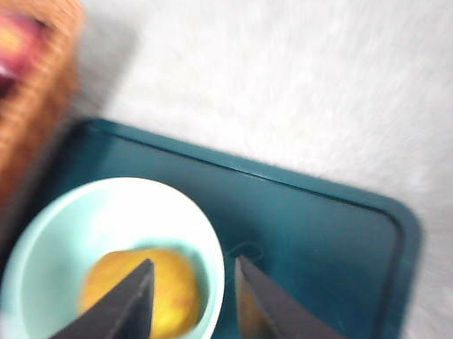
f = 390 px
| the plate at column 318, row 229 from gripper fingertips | 16.1 cm |
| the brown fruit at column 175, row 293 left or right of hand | left |
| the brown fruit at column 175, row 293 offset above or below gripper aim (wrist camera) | down by 6.9 cm |
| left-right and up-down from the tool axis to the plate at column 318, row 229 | right by 8.2 cm, down by 5.6 cm |
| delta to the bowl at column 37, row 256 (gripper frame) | left by 9.4 cm, down by 5.8 cm, forward by 10.0 cm |
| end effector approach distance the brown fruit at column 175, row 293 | 7.9 cm |
